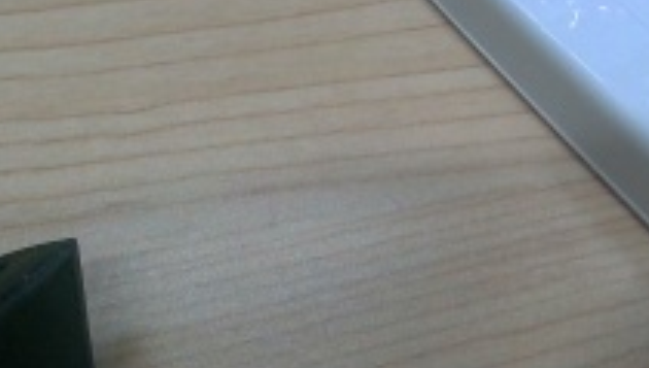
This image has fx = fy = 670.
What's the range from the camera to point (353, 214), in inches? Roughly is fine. Roughly 4 inches.
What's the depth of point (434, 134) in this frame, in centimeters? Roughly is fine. Roughly 12 centimeters.
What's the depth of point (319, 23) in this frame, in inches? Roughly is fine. Roughly 5 inches.
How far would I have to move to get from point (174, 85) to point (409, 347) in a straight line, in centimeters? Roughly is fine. Roughly 6 centimeters.
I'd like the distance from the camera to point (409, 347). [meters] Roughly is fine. Roughly 0.10 meters.
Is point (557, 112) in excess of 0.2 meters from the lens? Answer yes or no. No.
